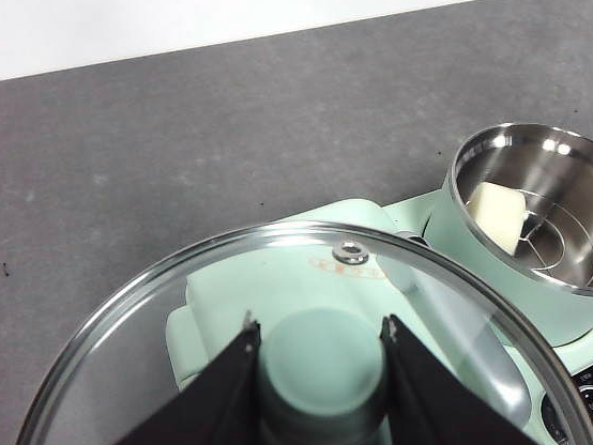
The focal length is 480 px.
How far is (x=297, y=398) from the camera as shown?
3.84 inches

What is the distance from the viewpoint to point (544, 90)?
0.658 metres

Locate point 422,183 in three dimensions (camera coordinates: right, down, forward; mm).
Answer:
(140, -43, 533)

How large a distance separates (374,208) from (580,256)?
0.573ft

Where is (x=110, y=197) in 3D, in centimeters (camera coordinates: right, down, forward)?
(-18.3, -2.5, 49.3)

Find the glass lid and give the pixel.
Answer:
[164,325]

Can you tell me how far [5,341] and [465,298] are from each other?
0.368m

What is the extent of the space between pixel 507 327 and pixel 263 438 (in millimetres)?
101

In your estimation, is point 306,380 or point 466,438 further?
point 306,380

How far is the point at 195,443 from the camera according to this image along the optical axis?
7.5 centimetres

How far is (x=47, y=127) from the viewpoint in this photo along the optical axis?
21.49 inches

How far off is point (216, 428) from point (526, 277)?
276mm

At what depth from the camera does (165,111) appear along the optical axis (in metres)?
0.576

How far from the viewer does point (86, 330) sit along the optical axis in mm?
157

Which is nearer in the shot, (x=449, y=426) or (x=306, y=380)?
(x=449, y=426)

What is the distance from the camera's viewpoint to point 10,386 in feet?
1.230

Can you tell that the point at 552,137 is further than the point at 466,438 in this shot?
Yes

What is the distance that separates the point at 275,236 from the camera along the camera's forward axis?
0.191m
